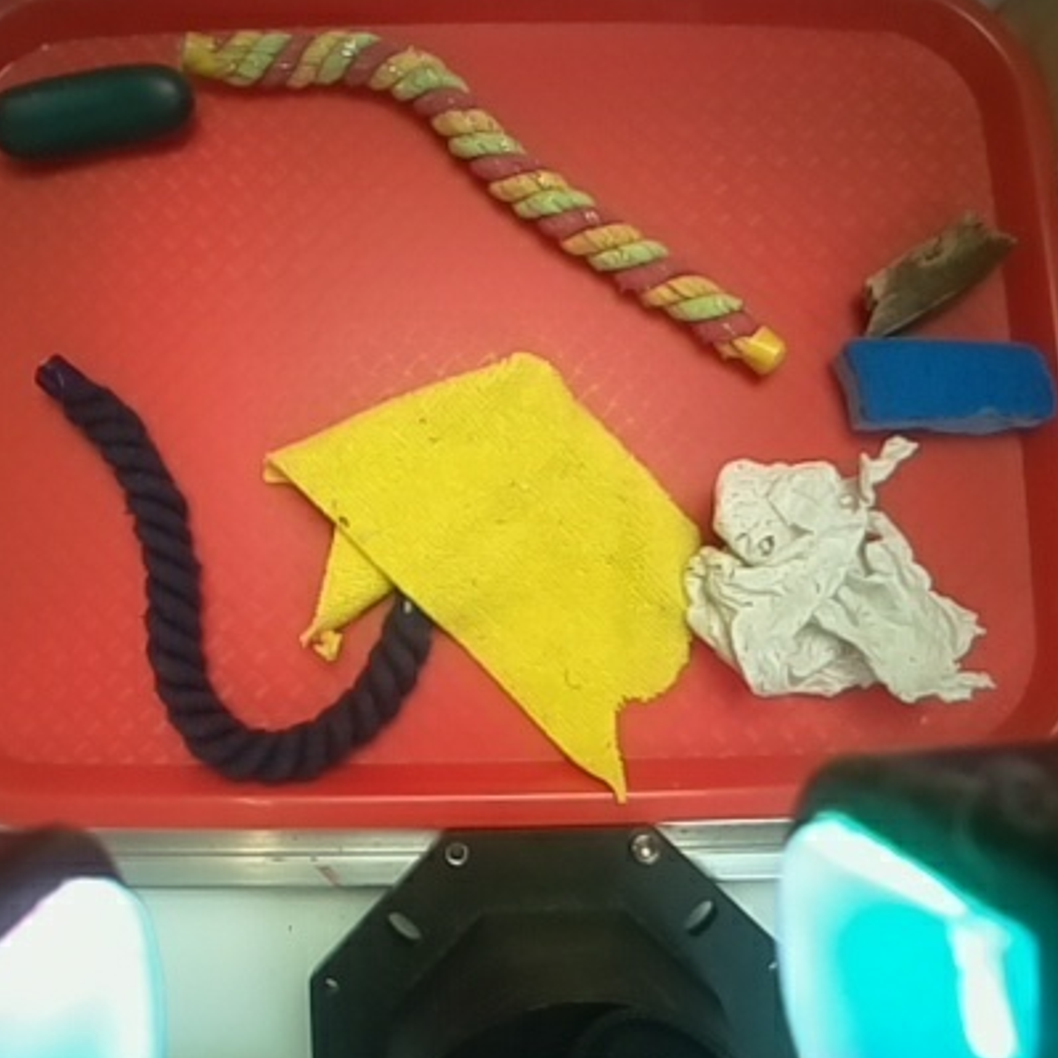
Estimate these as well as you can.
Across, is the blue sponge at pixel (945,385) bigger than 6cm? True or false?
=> False
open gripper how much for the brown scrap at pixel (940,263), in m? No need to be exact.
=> 0.02m, roughly.
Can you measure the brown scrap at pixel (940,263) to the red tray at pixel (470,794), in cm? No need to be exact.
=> ~23cm
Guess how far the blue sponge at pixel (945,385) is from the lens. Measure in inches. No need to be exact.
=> 11in.
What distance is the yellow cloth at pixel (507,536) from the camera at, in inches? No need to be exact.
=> Close to 11in.
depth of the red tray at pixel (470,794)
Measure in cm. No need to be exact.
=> Depth: 28cm.
